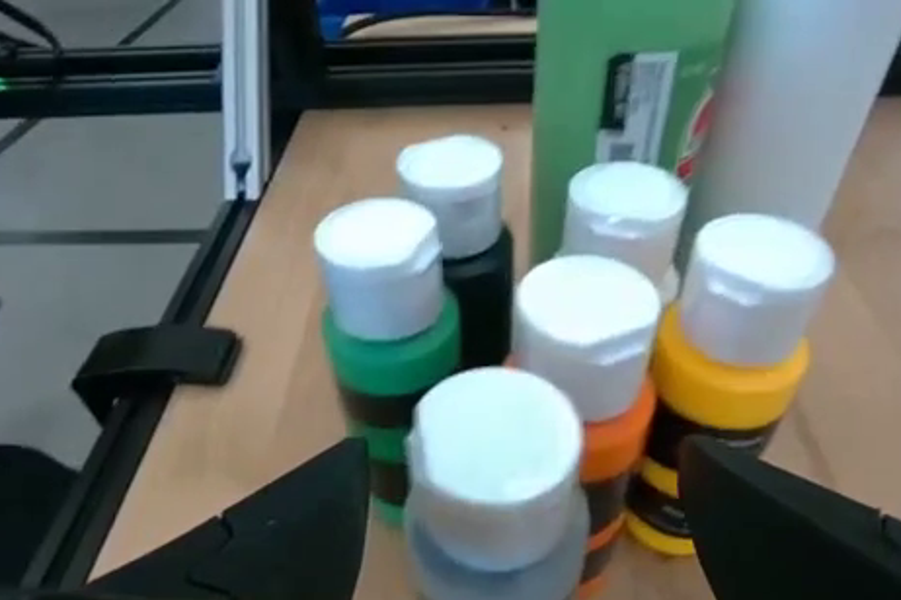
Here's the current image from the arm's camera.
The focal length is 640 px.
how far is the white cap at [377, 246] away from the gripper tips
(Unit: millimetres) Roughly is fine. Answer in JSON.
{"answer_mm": 56}
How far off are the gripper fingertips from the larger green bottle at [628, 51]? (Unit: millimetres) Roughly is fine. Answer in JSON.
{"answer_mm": 105}
